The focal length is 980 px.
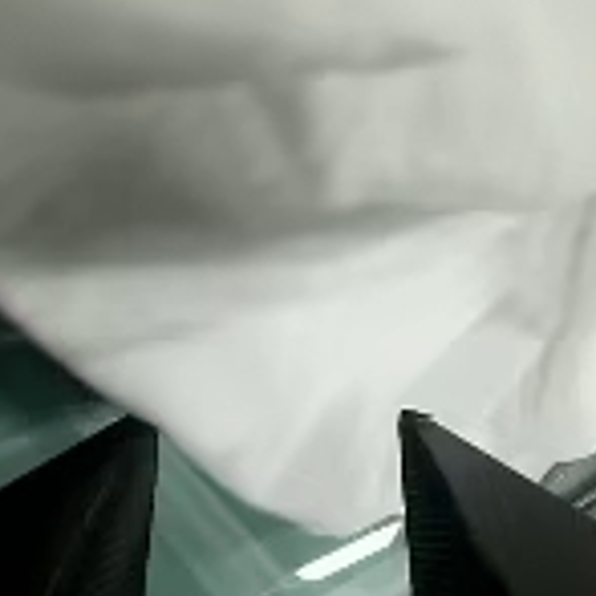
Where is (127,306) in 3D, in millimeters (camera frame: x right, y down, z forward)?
(-26, 1, 148)

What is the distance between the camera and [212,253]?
0.505 feet

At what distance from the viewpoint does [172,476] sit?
0.183 m

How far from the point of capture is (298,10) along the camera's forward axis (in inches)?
5.31

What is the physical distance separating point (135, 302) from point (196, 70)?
38mm

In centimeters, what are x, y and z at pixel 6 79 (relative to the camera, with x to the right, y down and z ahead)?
(-3.3, -2.5, 11.1)

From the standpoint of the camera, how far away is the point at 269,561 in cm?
23.6

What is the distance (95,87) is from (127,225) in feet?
0.078

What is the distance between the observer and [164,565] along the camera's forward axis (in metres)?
0.203

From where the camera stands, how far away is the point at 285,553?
239 millimetres

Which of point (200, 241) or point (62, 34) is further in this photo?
point (200, 241)

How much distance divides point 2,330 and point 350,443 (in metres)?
0.108

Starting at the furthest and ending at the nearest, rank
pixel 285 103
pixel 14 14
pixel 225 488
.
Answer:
pixel 225 488 > pixel 285 103 > pixel 14 14

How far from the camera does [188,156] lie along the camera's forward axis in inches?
5.42

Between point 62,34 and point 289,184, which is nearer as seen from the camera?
point 62,34

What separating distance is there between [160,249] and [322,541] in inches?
4.99

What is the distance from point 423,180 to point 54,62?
0.088 meters

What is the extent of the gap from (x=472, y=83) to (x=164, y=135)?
0.066 metres

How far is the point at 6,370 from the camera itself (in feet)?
0.456

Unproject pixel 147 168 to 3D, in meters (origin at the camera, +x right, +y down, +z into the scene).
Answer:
(-0.021, -0.018, 0.134)

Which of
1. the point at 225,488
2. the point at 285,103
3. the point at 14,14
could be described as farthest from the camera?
the point at 225,488

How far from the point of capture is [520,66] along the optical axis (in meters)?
0.181

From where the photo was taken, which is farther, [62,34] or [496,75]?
[496,75]
